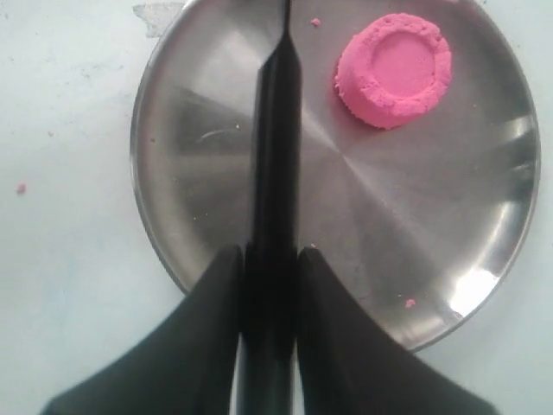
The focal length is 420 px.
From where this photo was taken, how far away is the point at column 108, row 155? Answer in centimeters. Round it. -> The camera is 26 centimeters from the point at column 108, row 155.
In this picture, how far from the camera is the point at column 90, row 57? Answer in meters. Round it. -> Maybe 0.27 meters.
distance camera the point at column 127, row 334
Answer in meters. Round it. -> The depth is 0.24 meters.
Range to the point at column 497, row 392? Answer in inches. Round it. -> Looks like 10 inches.
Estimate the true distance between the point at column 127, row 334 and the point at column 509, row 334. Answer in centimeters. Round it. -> They're about 22 centimeters apart.
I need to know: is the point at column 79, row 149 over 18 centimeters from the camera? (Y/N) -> Y
